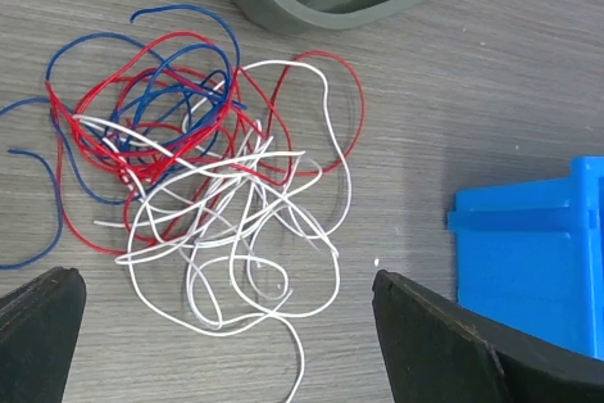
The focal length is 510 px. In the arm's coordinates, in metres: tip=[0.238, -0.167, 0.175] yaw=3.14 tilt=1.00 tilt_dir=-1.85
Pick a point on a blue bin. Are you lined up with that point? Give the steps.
Blue bin: at (552, 252)
Spot straight below the gripper: (124, 270)
Offset right in the image ≈ 0.242 m
Offset up in the image ≈ 0.010 m
Image right, in the arm's axes = (cos(yaw), sin(yaw)) = (cos(3.14), sin(3.14)) = (-1.000, 0.002)
Image up, in the arm's axes = (-sin(yaw), cos(yaw)) = (-0.002, -1.000)
Move = offset right * image right + offset up * image up = 0.242 * (-1.000, 0.002) + 0.010 * (-0.002, -1.000) = (-0.242, -0.010) m
New position = tip + move = (0.238, -0.167) + (-0.242, -0.010) = (-0.004, -0.177) m
Distance to move = sqrt((-0.242)^2 + (-0.010)^2) = 0.242 m
Lined up (within 0.02 m)? 0.242 >= 0.02, so no
